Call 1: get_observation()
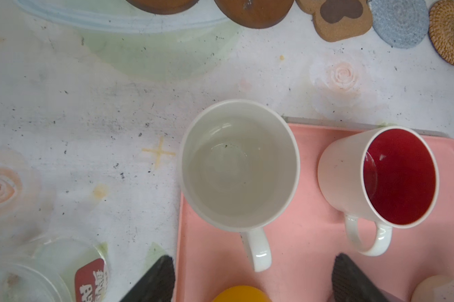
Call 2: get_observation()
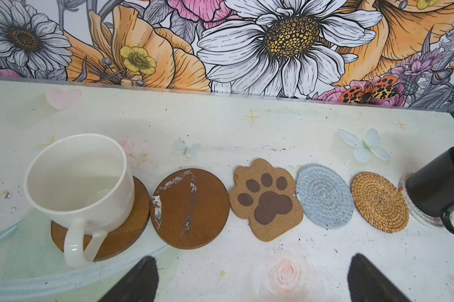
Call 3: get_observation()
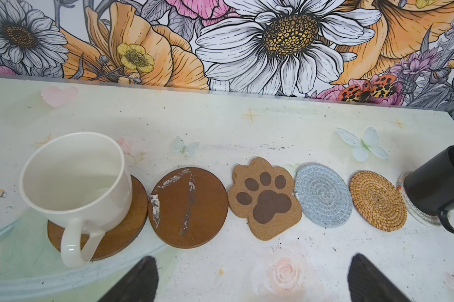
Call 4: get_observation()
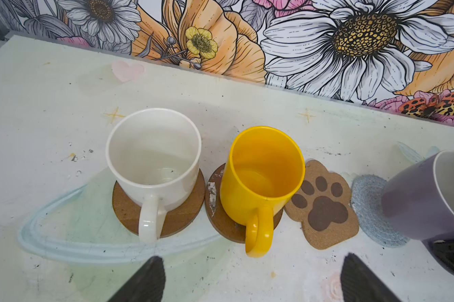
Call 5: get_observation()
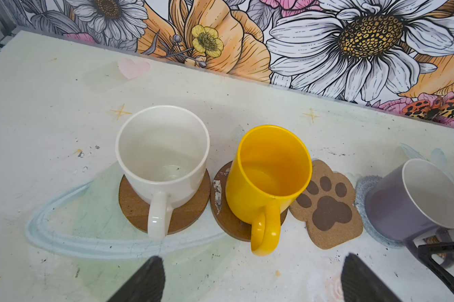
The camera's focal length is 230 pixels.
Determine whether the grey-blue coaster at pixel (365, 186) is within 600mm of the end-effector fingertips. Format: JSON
{"value": true}
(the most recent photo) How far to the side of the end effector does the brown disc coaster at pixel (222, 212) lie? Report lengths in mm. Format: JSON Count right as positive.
{"right_mm": -38}
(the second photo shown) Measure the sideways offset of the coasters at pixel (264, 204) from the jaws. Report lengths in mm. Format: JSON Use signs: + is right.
{"right_mm": 20}
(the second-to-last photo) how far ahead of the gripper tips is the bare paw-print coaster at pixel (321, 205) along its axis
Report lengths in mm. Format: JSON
{"value_mm": 200}
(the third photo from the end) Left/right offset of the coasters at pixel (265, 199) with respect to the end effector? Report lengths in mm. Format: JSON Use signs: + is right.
{"right_mm": 20}
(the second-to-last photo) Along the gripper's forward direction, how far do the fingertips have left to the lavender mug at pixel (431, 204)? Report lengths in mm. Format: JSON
{"value_mm": 130}
